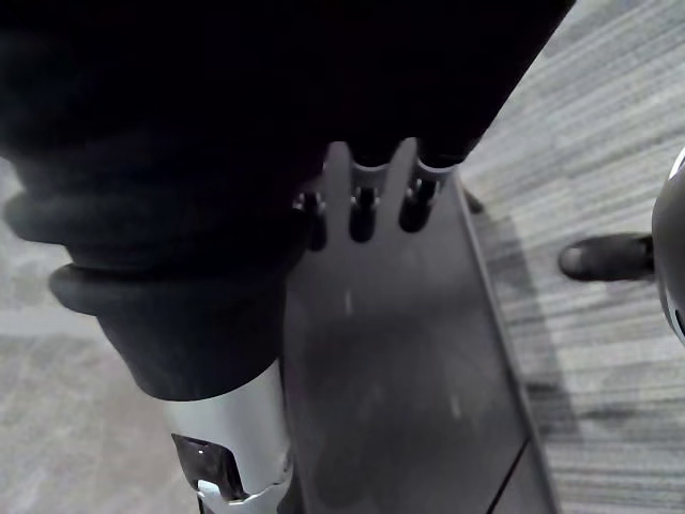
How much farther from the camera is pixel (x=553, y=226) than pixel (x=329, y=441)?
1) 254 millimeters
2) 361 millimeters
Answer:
2) 361 millimeters
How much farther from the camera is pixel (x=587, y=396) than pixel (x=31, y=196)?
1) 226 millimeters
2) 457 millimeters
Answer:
2) 457 millimeters
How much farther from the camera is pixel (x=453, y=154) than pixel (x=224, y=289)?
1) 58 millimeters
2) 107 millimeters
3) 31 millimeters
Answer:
3) 31 millimeters
